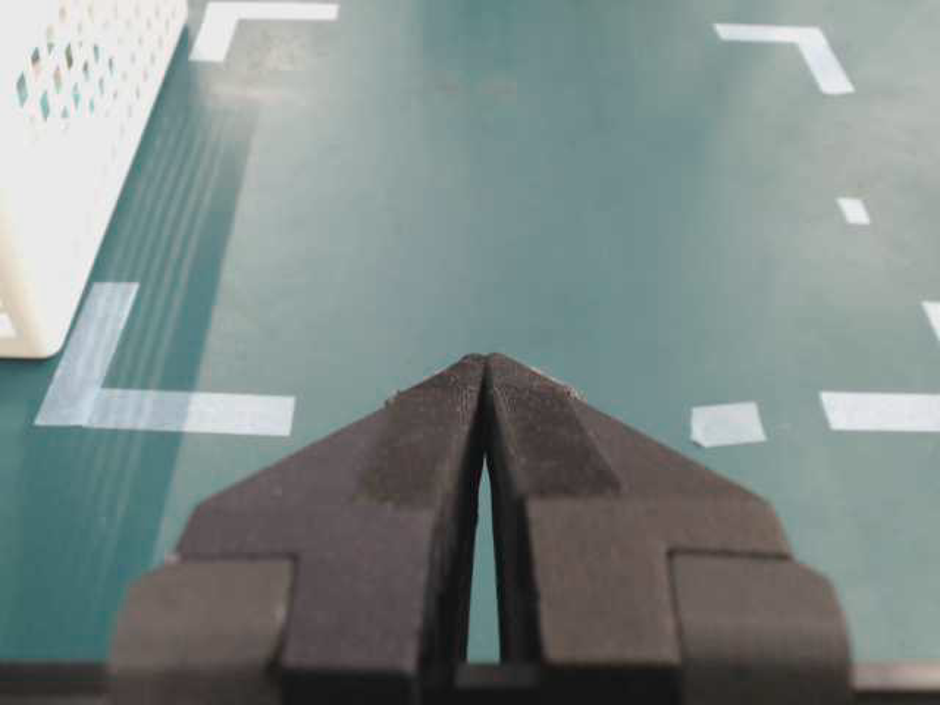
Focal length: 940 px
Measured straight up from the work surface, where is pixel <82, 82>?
About 6.7 cm.
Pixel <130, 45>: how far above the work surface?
About 4.7 cm.
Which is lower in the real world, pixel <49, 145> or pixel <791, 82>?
Pixel <791, 82>.
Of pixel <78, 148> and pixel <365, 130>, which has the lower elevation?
Pixel <365, 130>.
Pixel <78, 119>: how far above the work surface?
About 5.9 cm.
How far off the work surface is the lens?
About 26.2 cm.
